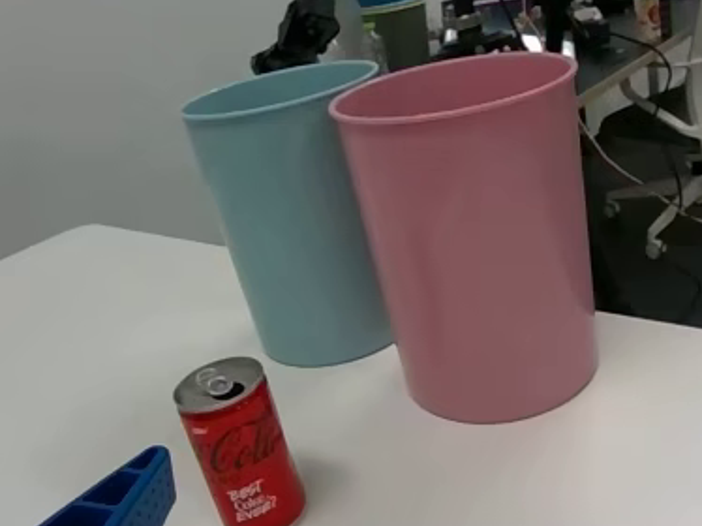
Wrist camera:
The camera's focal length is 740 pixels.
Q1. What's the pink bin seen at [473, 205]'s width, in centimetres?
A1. 14.3 cm wide.

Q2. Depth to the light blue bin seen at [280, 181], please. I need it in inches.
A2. I'd say 21.6 in.

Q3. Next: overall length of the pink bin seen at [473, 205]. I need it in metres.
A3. Around 0.266 m, longest side.

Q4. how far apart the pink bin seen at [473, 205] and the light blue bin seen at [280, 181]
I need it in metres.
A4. 0.178 m

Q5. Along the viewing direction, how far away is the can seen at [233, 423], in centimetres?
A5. Estimated at 40.9 cm.

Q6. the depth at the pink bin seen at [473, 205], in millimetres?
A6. I'd estimate 440 mm.

